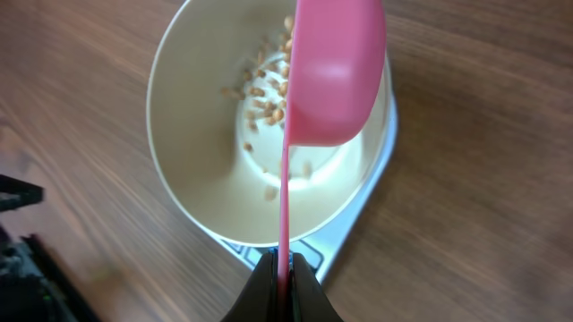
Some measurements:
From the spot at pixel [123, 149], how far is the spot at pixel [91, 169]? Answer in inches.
3.2 inches.
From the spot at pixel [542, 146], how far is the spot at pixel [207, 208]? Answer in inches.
8.9 inches.
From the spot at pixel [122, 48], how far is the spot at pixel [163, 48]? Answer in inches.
9.1 inches.
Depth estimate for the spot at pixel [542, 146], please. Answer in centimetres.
18.6 centimetres.
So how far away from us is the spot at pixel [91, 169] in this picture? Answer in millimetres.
424 millimetres.
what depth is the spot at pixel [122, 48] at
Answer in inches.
15.0 inches.
